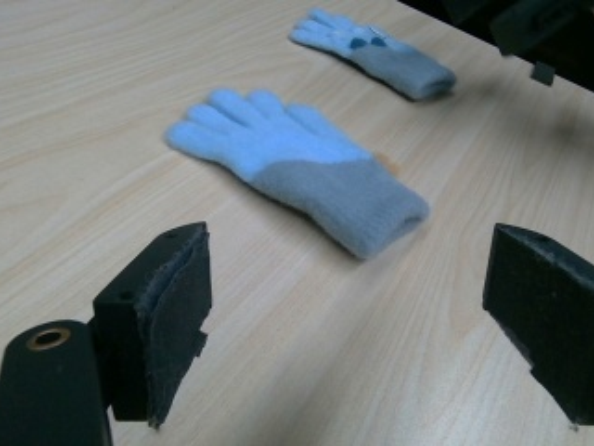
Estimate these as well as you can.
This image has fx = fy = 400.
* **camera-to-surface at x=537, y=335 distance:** 0.080 m.
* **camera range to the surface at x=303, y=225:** 0.189 m.
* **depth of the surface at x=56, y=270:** 0.151 m.
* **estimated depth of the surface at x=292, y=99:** 0.260 m.
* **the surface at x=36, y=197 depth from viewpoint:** 0.171 m.
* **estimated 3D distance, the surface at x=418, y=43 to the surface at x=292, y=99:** 0.179 m.
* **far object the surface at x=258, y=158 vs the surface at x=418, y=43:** The surface at x=418, y=43.
